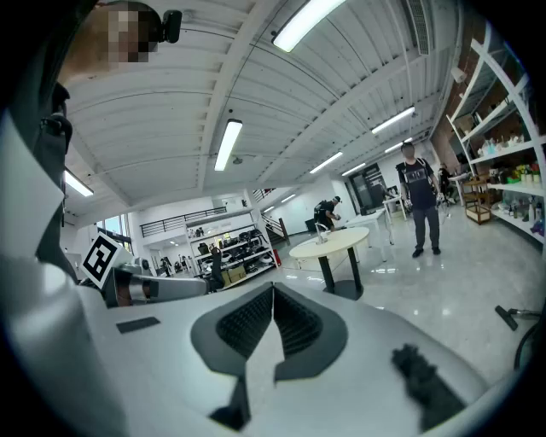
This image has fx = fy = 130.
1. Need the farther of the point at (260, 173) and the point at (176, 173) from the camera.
the point at (260, 173)
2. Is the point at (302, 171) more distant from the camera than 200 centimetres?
yes
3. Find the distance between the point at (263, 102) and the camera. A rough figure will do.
155 centimetres
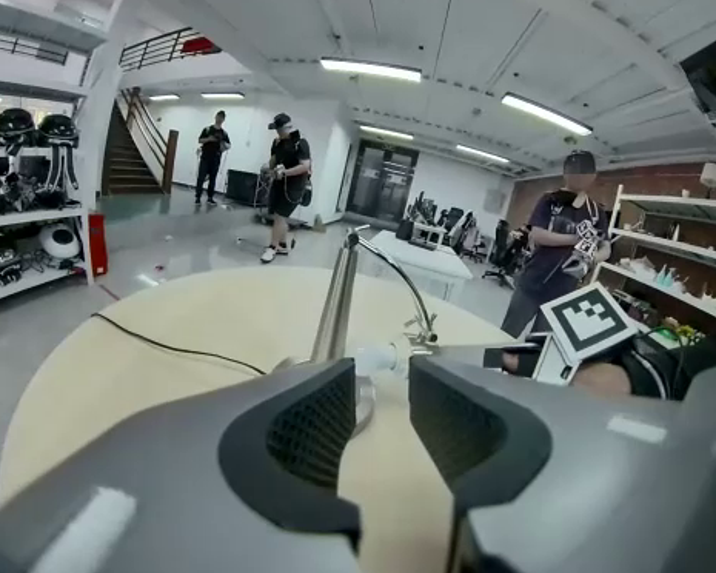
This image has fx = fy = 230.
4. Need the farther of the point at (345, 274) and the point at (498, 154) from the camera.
the point at (498, 154)
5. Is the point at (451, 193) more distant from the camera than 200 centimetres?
yes
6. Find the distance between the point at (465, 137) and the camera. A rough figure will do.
402 centimetres
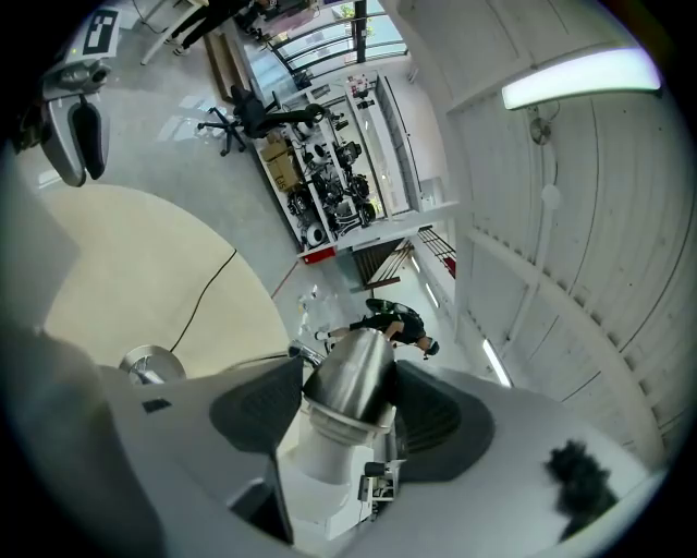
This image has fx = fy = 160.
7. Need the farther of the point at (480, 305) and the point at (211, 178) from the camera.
the point at (480, 305)
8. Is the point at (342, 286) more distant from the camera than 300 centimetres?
yes
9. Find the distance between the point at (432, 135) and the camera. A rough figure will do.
515 centimetres
